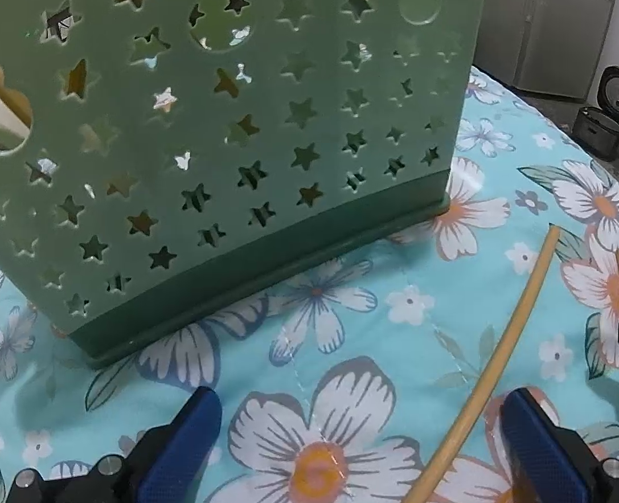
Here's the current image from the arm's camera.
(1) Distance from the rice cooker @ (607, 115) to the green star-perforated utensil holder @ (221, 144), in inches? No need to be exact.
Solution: 70 in
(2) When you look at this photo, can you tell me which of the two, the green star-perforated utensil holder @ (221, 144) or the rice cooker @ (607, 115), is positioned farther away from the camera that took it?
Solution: the rice cooker
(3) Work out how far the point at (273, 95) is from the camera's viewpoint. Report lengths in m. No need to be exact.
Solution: 0.09 m
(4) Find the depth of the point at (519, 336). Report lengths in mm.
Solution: 106 mm
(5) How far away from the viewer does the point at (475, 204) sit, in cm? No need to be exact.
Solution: 15 cm
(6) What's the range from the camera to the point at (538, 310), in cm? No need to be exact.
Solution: 11 cm
